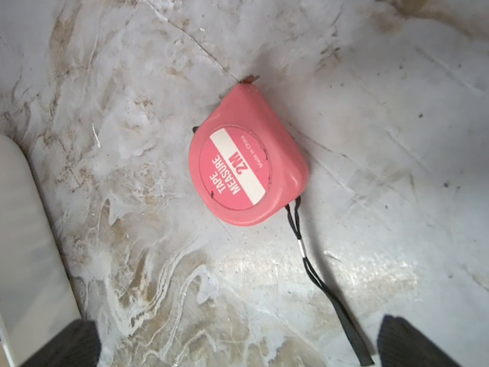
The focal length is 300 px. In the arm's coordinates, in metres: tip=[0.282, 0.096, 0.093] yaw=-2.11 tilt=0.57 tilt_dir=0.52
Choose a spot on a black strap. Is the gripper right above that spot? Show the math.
Black strap: at (358, 343)
Where the gripper would land: (313, 235)
Error right in the image ≈ 0.028 m
Error up in the image ≈ -0.051 m
Image right, in the arm's axes = (cos(yaw), sin(yaw)) = (cos(-2.11), sin(-2.11)) = (-0.513, -0.858)
Image up, in the arm's axes = (-sin(yaw), cos(yaw)) = (0.858, -0.513)
Move = error right · image right + error up · image up = 0.028 · (-0.513, -0.858) + (-0.051) · (0.858, -0.513) = (-0.058, 0.002) m
Target = tip + move = (0.282, 0.096) + (-0.058, 0.002) = (0.224, 0.098) m
Length of the move = √((-0.058)² + 0.002²) = 0.058 m
Lined up (within 0.02 m)? 0.058 ≥ 0.02, so no
